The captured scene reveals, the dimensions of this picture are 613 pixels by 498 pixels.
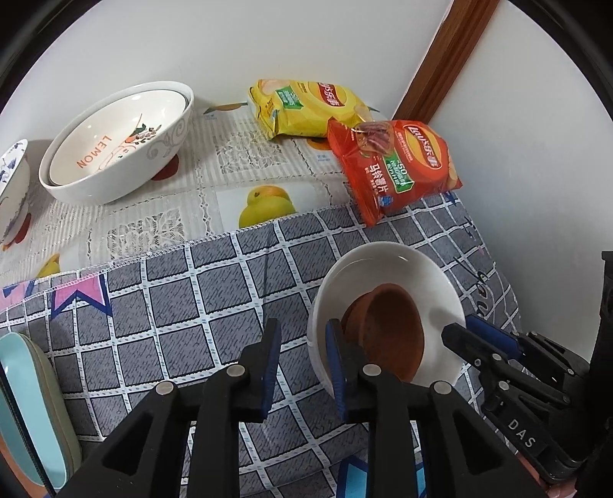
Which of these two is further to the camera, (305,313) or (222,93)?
(222,93)

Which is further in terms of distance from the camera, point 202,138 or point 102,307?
point 202,138

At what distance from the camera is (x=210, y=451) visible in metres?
0.042

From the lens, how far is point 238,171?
9.16 inches

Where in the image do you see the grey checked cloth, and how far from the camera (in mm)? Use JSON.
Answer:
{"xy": [172, 307], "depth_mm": 161}

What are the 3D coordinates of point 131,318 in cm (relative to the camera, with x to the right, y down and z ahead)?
(-13.6, 4.1, 14.8)

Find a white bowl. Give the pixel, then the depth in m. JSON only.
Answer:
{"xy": [433, 284], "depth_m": 0.164}

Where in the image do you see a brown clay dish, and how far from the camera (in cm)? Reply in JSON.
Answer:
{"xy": [391, 326], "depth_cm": 14.7}

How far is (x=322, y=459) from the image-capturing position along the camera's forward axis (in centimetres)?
12.3

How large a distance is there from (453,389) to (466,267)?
237 millimetres

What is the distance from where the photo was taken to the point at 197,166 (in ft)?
0.739

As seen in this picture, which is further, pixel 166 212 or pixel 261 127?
pixel 261 127

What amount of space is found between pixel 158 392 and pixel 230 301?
0.373 ft

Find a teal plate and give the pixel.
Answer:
(31, 414)

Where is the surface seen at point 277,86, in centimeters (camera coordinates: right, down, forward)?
(-3.2, -22.6, 23.2)

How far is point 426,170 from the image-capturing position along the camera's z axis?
0.232 metres

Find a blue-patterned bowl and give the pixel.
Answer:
(12,184)

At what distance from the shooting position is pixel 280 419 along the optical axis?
0.145m

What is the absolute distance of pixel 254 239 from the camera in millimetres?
198

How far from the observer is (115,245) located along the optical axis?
163 mm

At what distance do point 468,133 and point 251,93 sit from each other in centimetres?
41.3

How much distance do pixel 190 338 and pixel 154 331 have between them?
0.100ft
